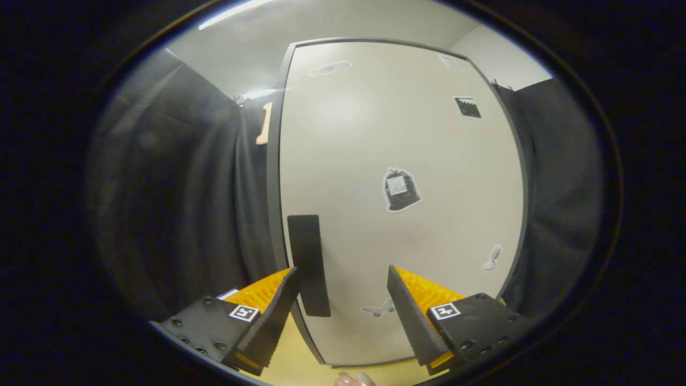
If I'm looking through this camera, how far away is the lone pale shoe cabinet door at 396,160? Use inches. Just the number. 6.8
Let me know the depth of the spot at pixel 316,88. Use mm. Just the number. 173
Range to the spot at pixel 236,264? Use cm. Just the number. 66.3
